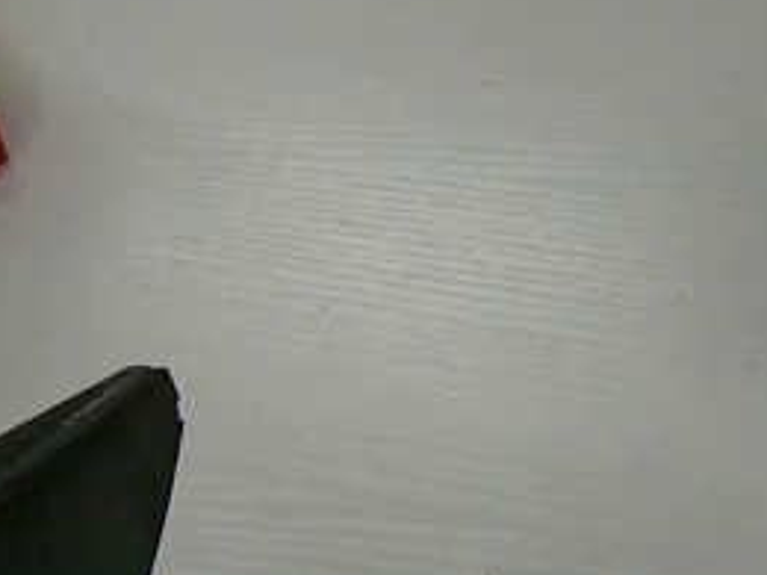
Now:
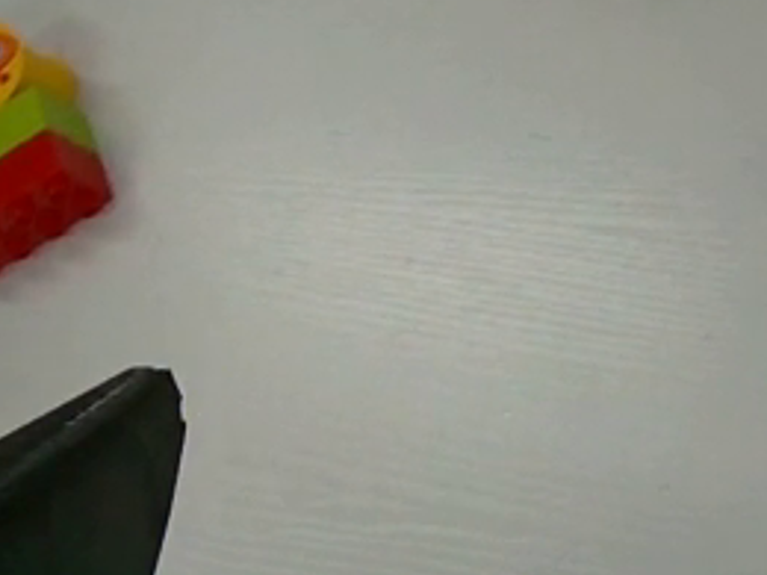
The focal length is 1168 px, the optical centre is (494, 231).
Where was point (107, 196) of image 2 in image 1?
[0, 156]
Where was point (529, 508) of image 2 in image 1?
[482, 498]
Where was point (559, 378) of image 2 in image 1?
[513, 351]
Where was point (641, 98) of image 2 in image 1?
[600, 38]
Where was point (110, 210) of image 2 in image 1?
[3, 173]
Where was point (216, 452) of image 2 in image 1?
hidden
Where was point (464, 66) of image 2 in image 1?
[402, 6]
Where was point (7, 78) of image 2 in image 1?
out of view
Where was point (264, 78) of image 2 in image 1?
[176, 23]
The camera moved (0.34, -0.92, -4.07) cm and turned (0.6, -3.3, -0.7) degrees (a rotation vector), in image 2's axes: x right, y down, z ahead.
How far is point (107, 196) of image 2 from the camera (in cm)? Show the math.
Match in image 1: (0, 156)
Lens distortion: small
Without the rotation = (0, 156) rotated by (-0.6, 3.3, 0.7) degrees = (79, 164)
Shift in y = 164 - 196 = -32 px
Pixels from centre = 164 - 231 = -67 px
Depth = (focal length × move down - pixels from centre × move ahead) / shift = (1168 × (-0.92) - (-67) × (-4.07)) / (-32) = (-1074.56 - 272.69) / (-32) = -1347.25 / (-32) = 42.1 cm
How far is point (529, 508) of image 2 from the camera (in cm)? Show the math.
Match in image 1: (482, 498)
Lens distortion: small
Without the rotation = (482, 498) rotated by (-0.6, 3.3, 0.7) degrees = (546, 511)
Shift in x = 546 - 529 = 17 px
Pixels from centre = 546 - 494 = 52 px
Depth = (focal length × move right - pixels from centre × move ahead) / shift = (1168 × 0.34 - 52 × (-4.07)) / 17 = (397.12 - (-211.64)) / 17 = 608.76 / 17 = 35.8 cm
